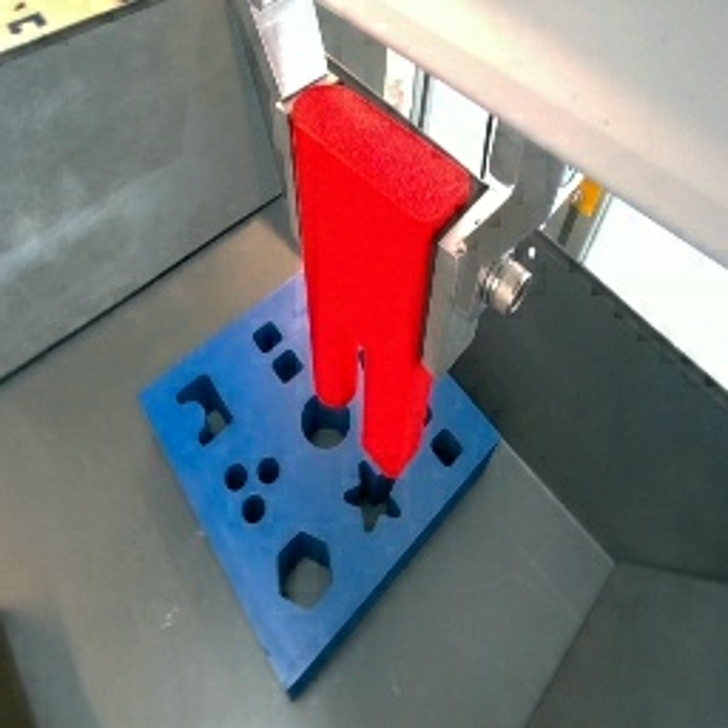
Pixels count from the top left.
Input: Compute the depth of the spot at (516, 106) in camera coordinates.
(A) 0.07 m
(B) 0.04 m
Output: A
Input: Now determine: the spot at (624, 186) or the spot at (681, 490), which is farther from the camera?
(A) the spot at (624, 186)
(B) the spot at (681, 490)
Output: B
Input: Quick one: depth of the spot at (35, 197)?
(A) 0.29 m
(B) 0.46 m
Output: B
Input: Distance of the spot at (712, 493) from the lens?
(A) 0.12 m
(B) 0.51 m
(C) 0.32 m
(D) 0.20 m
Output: C
